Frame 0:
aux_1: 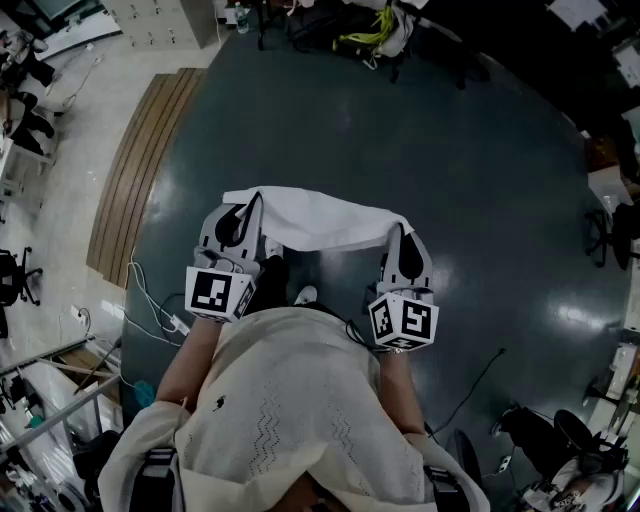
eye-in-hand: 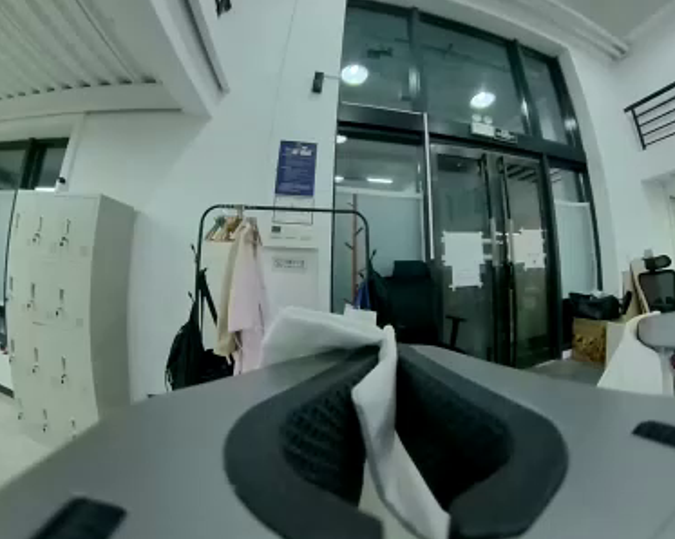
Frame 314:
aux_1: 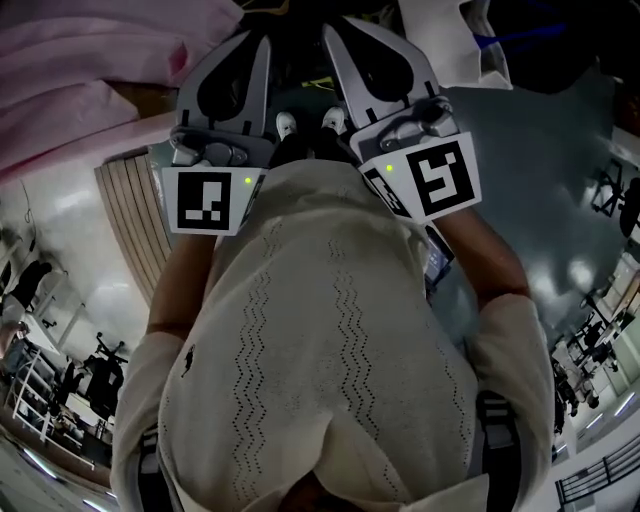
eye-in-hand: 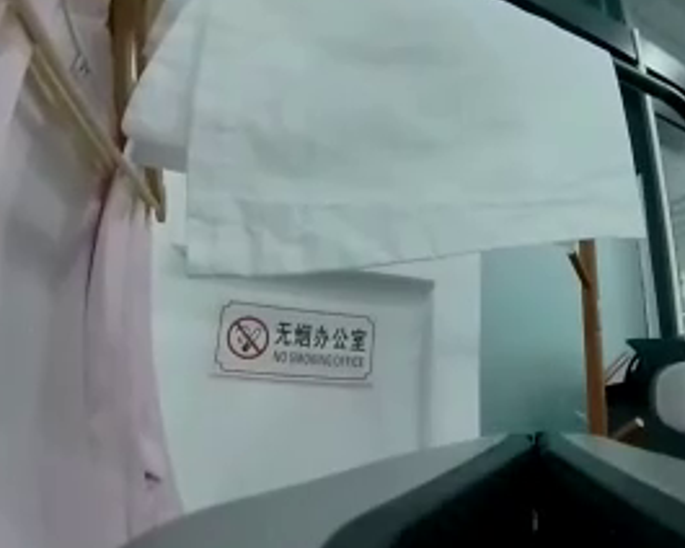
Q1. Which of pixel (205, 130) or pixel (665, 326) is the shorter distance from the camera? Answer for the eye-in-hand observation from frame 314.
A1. Pixel (205, 130).

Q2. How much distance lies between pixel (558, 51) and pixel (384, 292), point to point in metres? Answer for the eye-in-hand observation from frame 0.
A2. Roughly 4.94 metres in a straight line.

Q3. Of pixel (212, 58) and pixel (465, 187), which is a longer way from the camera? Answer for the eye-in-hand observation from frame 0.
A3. Pixel (465, 187) is further.

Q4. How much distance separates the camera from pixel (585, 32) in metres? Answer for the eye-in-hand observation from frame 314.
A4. Roughly 1.27 metres.

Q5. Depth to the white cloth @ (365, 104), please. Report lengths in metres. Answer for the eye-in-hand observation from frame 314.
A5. Looks like 0.28 metres.

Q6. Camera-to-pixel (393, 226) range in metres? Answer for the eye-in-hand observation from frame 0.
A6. About 2.57 metres.

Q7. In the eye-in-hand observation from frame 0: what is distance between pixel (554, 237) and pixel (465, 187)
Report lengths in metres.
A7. Somewhere around 1.36 metres.

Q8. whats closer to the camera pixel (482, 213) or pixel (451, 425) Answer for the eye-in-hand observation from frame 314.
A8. It's pixel (482, 213).

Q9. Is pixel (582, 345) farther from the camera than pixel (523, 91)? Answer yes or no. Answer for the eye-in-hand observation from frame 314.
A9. Yes

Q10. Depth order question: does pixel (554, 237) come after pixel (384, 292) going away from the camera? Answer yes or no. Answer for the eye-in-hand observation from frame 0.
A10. Yes

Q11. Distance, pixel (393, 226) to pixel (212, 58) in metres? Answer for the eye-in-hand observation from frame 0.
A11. Best guess: 2.11 metres.

